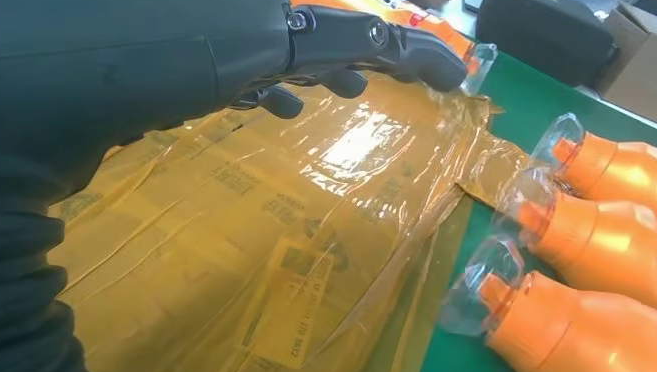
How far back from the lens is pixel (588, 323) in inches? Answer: 8
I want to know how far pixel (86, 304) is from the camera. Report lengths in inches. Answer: 8
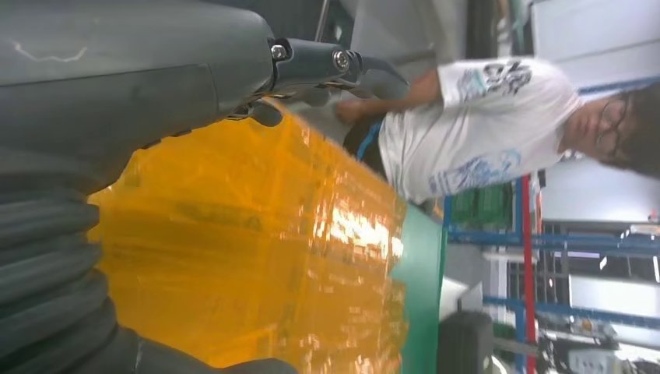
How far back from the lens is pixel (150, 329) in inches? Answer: 9
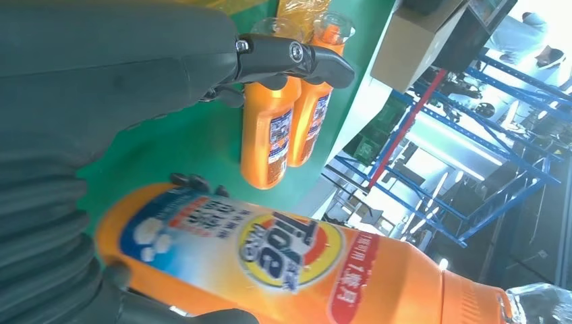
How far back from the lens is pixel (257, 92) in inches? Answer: 15
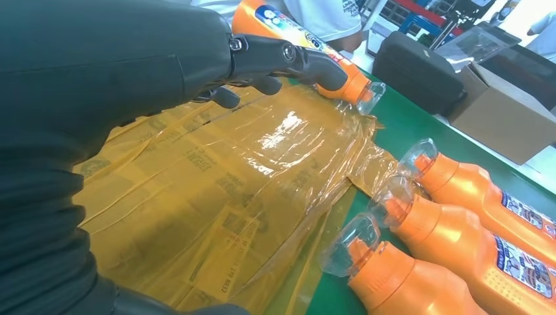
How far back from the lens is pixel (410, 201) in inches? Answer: 11
